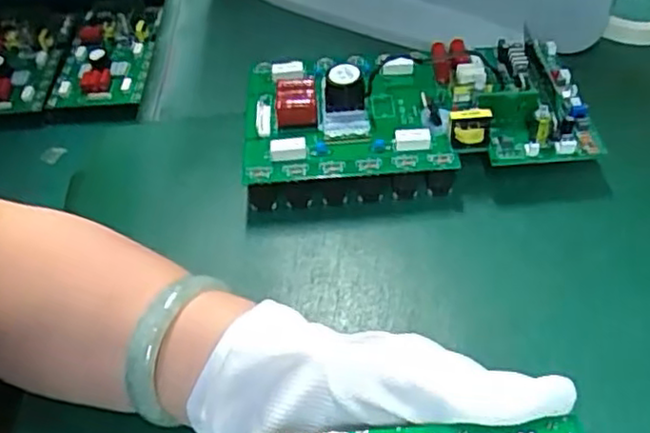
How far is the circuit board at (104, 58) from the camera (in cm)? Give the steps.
Opposite edges: (47, 108), (160, 9)
Actual size ≈ 21.6 cm
Size in pixels = √((160 − 47)² + (108 − 9)²) = 150 px
Focal length ≈ 660 px
Distance = focal length × actual size / size in pixels = 660 × 21.6 / 150 = 95.0 cm
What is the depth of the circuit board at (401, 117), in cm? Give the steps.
Opposite edges: (243, 141), (586, 103)
Actual size ≈ 24.2 cm
Size in pixels = √((586 − 243)² + (141 − 103)²) = 345 px
Distance = focal length × actual size / size in pixels = 660 × 24.2 / 345 = 46.3 cm
